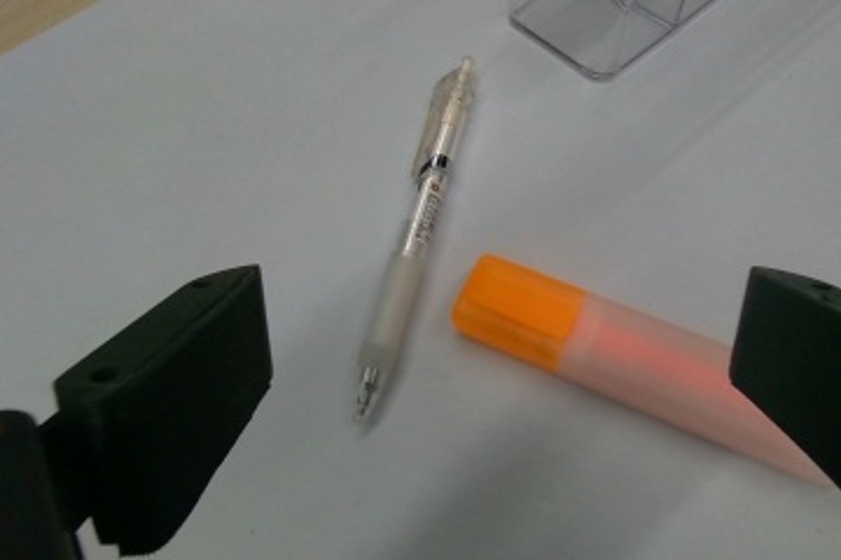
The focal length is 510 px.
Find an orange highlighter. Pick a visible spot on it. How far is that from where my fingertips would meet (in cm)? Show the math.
Where the fingertips would meet: at (508, 313), depth ≈ 11.4 cm
Orange highlighter: at (622, 355), depth ≈ 14.2 cm
Forward = object depth - fingertip depth = 14.2 - 11.4 = 2.8 cm
Right of the fingertips ≈ 3.5 cm
Down from the fingertips ≈ 1.4 cm
Total distance = √(forward² + right² + down²) = √(2.8² + 3.5² + 1.4²) = 4.7 cm
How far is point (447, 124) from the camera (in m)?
0.195
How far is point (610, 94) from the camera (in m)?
0.203
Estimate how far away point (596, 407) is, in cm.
15.3
